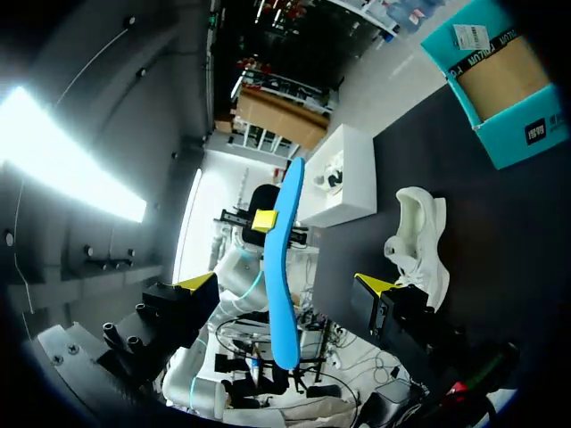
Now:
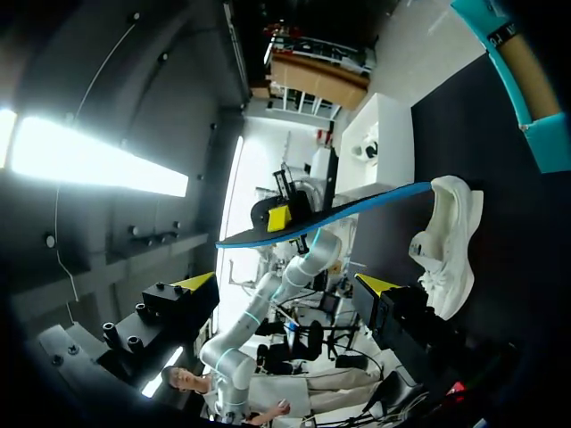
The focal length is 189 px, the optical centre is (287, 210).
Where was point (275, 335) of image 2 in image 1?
[236, 372]
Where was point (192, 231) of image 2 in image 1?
[146, 261]
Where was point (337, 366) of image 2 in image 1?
[309, 396]
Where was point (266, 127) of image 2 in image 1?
[225, 162]
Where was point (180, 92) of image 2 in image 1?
[149, 114]
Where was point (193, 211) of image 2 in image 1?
[147, 241]
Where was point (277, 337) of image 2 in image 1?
[238, 374]
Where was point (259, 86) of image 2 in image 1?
[223, 120]
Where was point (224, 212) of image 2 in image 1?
[178, 246]
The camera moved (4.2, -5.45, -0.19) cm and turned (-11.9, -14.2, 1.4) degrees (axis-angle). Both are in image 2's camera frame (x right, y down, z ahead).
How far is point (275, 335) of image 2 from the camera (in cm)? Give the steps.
Match in image 1: (236, 372)
Lens distortion: too large to triangulate
Depth ≈ 456.1 cm
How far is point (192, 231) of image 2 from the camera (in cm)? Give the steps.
Match in image 1: (146, 261)
Lens distortion: too large to triangulate
Depth ≈ 469.9 cm
